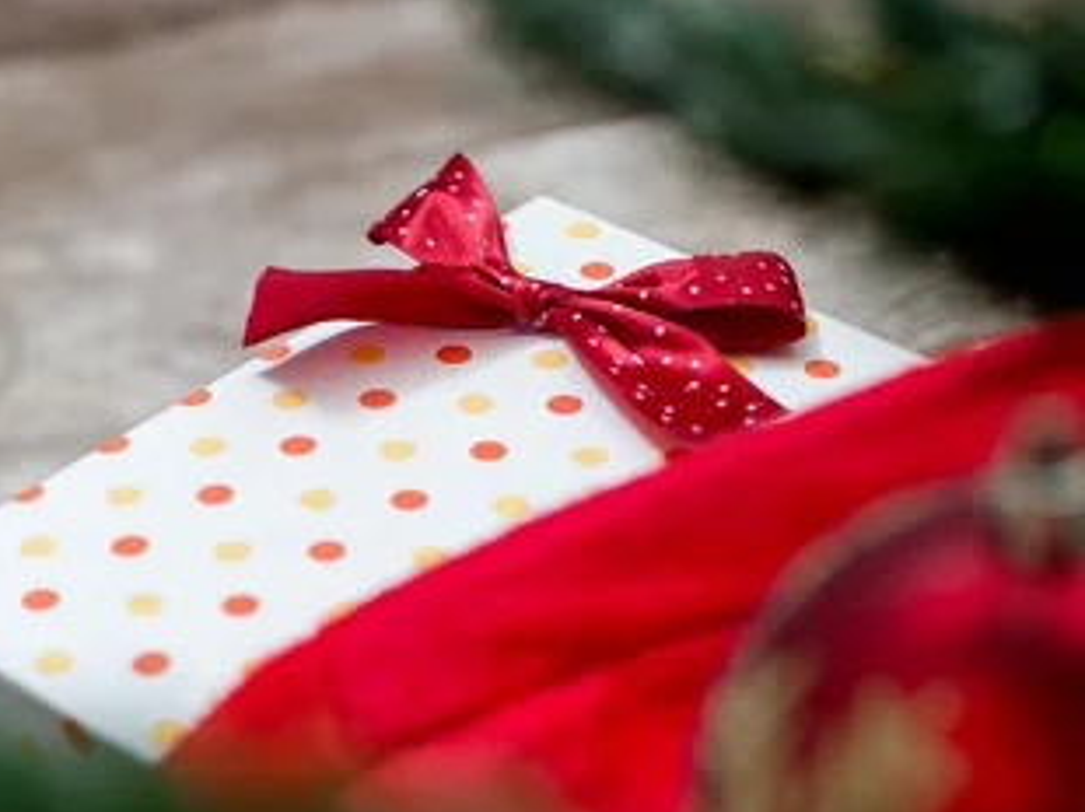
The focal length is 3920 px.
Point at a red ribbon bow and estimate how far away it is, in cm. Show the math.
Position in the image: (603, 323)
Edge pixels: (267, 274), (799, 337)
Apparent span = √((799 - 267)² + (337 - 274)²) = 536 px
Actual span ≈ 9.5 cm
Depth = focal length × actual span / apparent span = 3920 × 9.5 / 536 = 69.5 cm
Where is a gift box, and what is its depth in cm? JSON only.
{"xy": [330, 484], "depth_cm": 65.6}
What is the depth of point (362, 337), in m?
0.693
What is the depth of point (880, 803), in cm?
44.5
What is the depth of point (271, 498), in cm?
65.3
